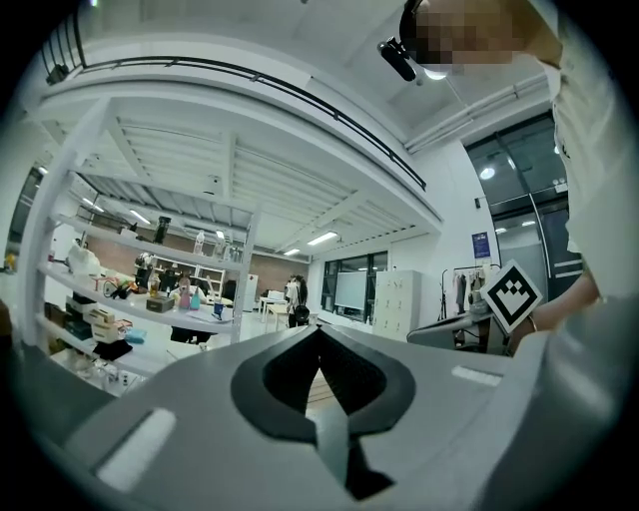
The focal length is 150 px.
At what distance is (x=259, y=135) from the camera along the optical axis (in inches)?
45.17

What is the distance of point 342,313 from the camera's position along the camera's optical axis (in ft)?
16.417

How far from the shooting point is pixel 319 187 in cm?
228.4

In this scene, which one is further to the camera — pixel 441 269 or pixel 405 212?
pixel 441 269

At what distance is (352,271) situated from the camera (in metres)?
5.072

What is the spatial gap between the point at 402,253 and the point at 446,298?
4.915 feet

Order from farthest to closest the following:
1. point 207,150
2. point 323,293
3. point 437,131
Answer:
point 323,293
point 437,131
point 207,150

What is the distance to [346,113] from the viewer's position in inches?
89.49

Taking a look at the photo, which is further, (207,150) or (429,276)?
(429,276)

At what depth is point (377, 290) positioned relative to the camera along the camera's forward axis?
10.726 feet

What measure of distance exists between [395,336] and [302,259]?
4120mm

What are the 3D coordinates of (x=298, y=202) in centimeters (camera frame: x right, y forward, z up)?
(-40.0, 277.0, 96.0)

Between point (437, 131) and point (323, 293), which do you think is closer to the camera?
point (437, 131)

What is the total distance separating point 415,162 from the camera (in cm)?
331.0

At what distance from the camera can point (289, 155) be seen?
1723 mm

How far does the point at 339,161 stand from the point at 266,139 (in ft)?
2.514

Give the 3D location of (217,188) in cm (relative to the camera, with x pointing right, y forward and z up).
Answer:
(-187.4, 234.3, 118.6)

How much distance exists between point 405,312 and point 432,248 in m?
1.462

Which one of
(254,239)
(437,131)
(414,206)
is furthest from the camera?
(437,131)

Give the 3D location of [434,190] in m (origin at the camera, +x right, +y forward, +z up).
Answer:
(2.660, 2.823, 1.436)

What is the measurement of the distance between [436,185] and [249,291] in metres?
6.701

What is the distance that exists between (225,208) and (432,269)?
352.0 centimetres

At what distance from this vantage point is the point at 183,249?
4.411 m
